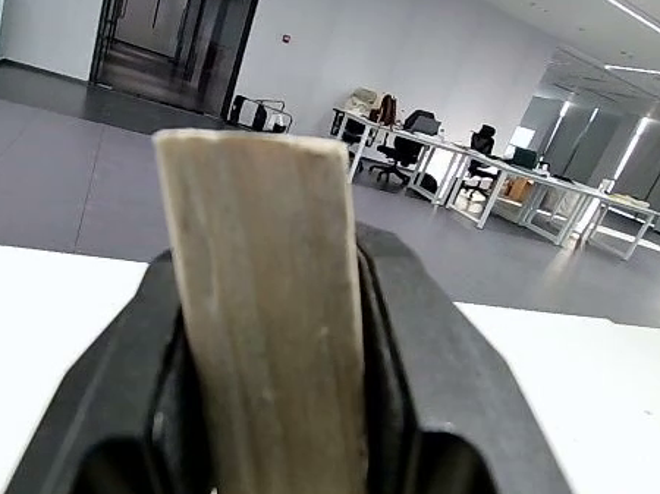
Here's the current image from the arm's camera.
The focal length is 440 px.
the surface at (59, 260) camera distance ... 17in.
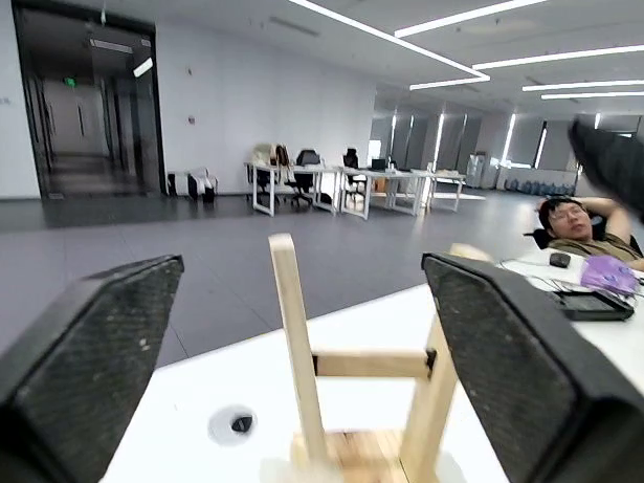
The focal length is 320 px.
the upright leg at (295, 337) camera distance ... 8in.
